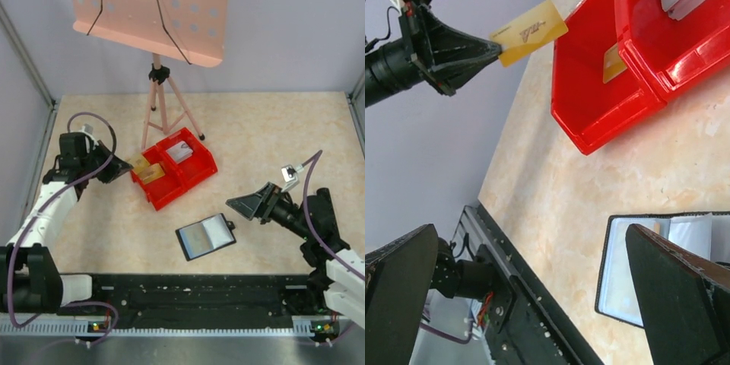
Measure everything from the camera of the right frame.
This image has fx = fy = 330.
For the fingertips to be even with the gold card at <529, 32>, the arm must advance 11.8 in.
Taken left-right from the claw, the gold card at <529, 32> is located 0.3 in to the left.
